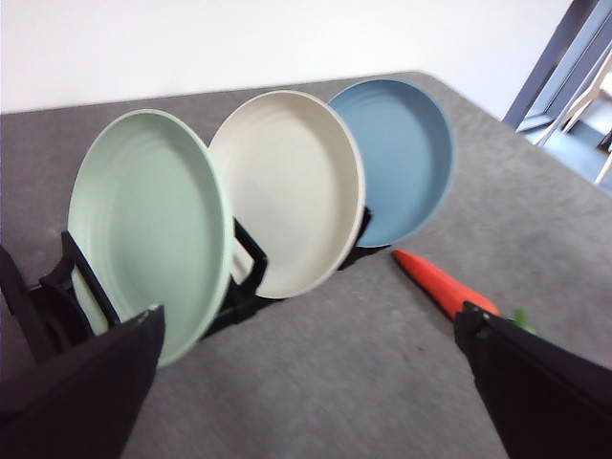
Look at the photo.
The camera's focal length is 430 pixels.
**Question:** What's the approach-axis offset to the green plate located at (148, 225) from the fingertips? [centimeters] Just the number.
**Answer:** 24.3

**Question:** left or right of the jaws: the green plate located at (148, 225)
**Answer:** left

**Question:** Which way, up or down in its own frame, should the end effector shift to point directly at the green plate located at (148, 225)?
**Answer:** down

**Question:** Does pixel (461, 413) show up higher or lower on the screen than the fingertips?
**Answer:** lower

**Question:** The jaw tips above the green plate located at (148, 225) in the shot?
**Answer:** no

